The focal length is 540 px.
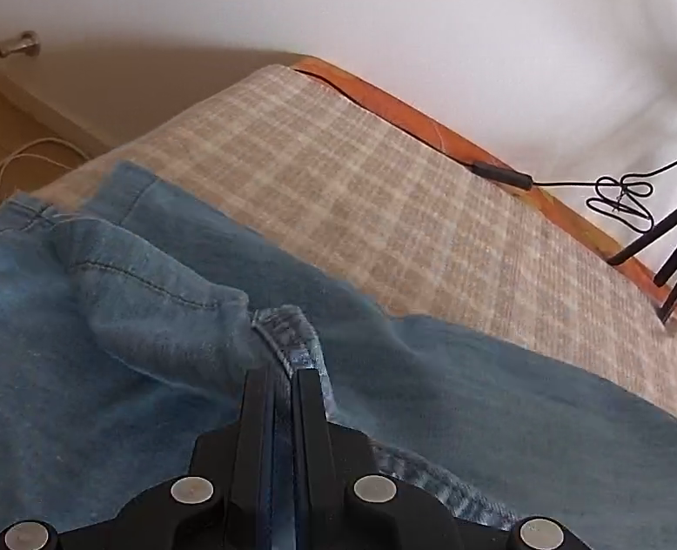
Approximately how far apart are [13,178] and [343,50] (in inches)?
20.63

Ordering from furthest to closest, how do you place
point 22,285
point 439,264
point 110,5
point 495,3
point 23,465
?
point 110,5 > point 495,3 > point 439,264 > point 22,285 > point 23,465

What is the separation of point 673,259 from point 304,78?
47.1 centimetres

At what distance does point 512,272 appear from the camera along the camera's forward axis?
1.395ft

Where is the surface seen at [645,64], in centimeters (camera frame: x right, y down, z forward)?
(33.9, -21.9, 48.6)

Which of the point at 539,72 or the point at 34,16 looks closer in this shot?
the point at 539,72

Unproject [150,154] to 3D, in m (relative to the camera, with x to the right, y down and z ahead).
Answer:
(-0.126, -0.081, 0.342)

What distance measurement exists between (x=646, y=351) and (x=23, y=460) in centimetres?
49.1

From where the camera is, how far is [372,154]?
46.4cm

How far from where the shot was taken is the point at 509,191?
553mm

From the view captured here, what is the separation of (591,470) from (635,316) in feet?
0.74

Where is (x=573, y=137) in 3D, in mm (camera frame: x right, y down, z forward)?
(271, -151, 560)

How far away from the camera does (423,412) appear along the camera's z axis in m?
0.29

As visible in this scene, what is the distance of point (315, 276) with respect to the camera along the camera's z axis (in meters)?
0.32

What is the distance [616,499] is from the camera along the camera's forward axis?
30.5 cm

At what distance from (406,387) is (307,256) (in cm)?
10.2

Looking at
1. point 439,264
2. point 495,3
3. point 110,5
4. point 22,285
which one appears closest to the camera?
point 22,285

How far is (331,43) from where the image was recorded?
1.961 ft

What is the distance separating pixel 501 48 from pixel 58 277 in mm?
502

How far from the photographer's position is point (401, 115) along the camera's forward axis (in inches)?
22.60

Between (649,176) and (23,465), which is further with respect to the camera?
(649,176)

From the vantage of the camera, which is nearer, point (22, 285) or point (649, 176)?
point (22, 285)

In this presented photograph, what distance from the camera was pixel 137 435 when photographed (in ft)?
0.67
